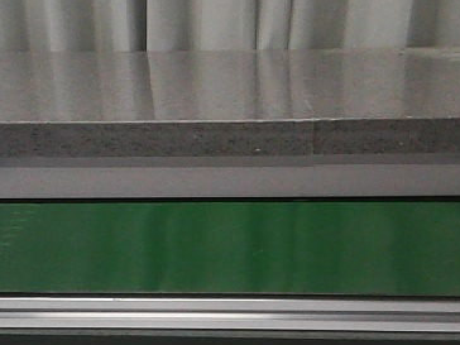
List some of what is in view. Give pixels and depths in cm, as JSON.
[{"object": "green conveyor belt", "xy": [346, 248], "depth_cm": 40.5}]
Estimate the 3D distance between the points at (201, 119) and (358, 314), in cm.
35.5
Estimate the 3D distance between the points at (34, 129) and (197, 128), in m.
0.172
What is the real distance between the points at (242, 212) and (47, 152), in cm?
29.3
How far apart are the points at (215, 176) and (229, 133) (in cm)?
5.8
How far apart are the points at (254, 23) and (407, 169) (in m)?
0.661
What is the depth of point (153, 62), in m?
1.238
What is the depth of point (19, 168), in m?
0.691
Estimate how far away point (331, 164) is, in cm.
67.4
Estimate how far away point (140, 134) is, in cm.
65.4
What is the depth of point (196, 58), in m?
1.269
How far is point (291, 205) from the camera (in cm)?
47.6
